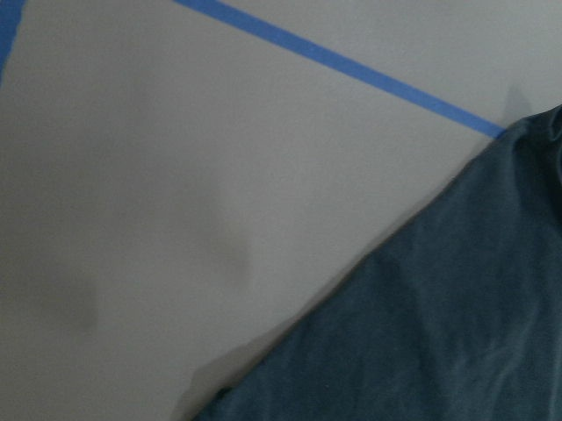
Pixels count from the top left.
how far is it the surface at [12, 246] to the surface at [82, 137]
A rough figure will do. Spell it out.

Six centimetres

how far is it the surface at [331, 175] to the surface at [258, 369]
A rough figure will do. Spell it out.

Eleven centimetres

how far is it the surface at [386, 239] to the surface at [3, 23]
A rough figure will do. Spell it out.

Twenty-two centimetres

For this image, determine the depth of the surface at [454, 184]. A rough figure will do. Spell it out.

Twenty-six centimetres

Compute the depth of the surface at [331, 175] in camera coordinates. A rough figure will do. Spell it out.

Twenty-three centimetres

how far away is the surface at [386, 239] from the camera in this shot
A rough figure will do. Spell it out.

Twenty-five centimetres

